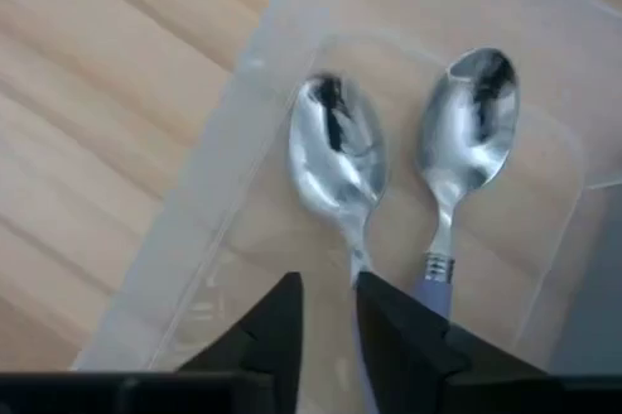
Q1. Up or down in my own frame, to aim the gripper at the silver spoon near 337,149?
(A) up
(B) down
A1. (A)

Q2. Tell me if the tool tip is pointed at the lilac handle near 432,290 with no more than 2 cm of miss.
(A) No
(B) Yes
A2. (A)

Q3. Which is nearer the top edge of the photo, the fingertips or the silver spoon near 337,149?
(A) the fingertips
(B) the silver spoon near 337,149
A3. (B)

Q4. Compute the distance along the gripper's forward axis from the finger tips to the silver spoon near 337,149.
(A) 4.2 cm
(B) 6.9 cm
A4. (A)

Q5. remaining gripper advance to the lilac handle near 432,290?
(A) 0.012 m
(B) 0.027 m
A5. (B)

